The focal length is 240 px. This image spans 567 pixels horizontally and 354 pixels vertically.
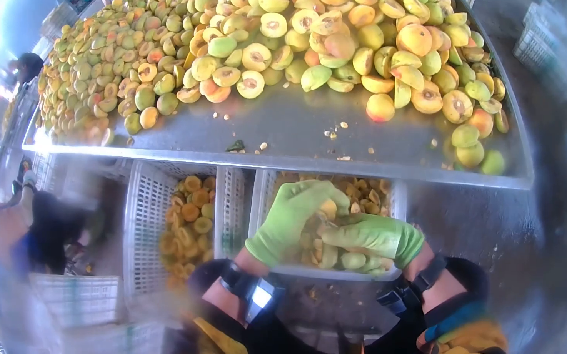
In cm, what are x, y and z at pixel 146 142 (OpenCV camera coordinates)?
(-34.4, -8.5, 51.7)

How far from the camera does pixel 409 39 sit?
350 millimetres

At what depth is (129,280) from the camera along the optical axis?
561 millimetres

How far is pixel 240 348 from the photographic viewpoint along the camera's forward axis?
0.808ft

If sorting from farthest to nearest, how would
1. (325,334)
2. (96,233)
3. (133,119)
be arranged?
(96,233), (325,334), (133,119)

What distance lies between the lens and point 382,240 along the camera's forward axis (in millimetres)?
264

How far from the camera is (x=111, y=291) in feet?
2.483

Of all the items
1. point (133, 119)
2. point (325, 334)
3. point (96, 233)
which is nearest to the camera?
point (133, 119)

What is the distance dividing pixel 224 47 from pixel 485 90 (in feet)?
1.872

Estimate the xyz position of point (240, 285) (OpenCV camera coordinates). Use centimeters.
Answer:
(-5.6, 13.8, 27.6)

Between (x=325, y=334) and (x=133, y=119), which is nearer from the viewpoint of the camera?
(x=133, y=119)

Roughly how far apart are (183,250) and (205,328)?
0.531m

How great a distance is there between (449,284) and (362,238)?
0.484 ft

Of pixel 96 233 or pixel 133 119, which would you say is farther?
pixel 96 233

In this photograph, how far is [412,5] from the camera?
0.338 metres

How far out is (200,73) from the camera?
1.464ft

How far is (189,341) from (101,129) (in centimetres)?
63.0

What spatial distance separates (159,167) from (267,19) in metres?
0.597

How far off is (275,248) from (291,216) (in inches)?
1.86

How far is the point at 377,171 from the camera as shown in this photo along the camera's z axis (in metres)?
0.346

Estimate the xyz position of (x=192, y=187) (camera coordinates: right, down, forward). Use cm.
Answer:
(-33.4, 3.7, 82.1)

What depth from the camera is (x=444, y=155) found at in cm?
38.2
